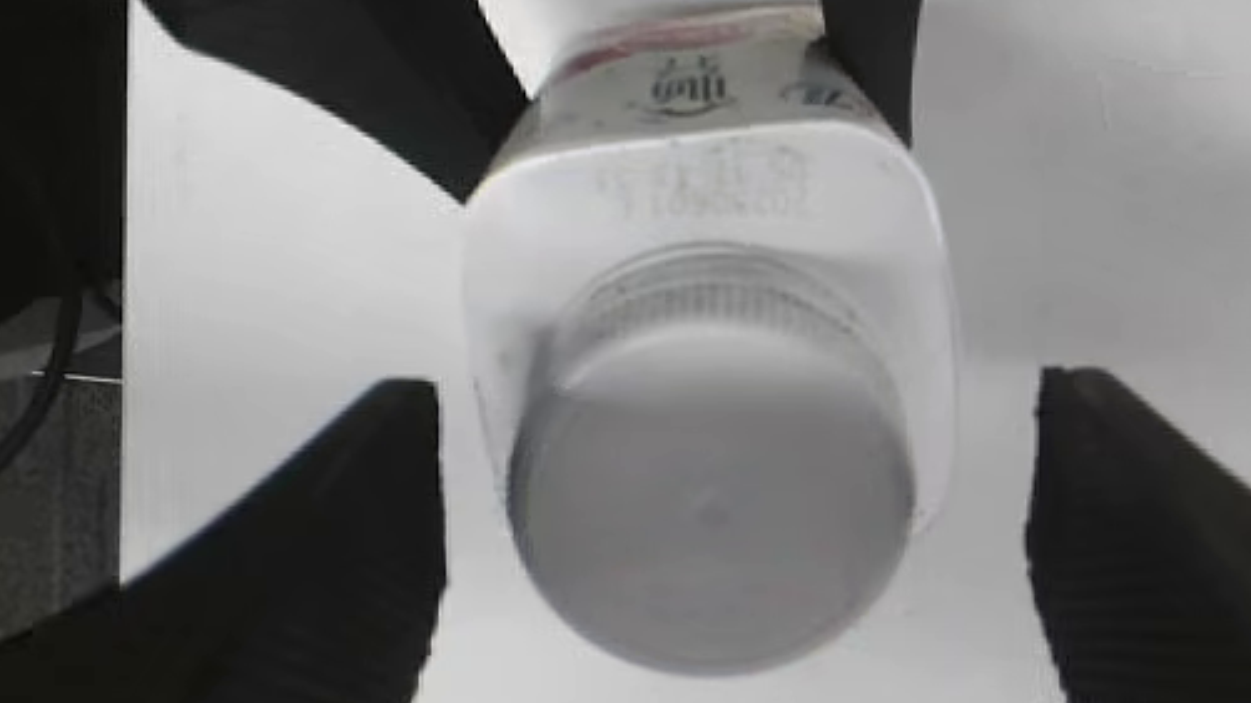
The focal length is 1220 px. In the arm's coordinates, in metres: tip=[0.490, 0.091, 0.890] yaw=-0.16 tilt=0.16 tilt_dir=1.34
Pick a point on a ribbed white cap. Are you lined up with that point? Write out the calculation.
Ribbed white cap: pixel (706, 519)
Where the gripper would land: (744, 468)
Error right in the picture ≈ -0.004 m
Error up in the picture ≈ -0.002 m
Picture right, in the arm's axes = (cos(yaw), sin(yaw)) = (cos(-0.16), sin(-0.16)) = (0.987, -0.159)
Picture up, in the arm's axes = (-sin(yaw), cos(yaw)) = (0.159, 0.987)
Move = error right * picture right + error up * picture up = -0.004 * (0.987, -0.159) + (-0.002) * (0.159, 0.987) = (-0.004, -0.001) m
Target = tip + move = (0.490, 0.091) + (-0.004, -0.001) = (0.486, 0.090) m
Distance to move = sqrt((-0.004)^2 + (-0.001)^2) = 0.004 m
Lined up (within 0.02 m)? 0.004 < 0.02, so yes
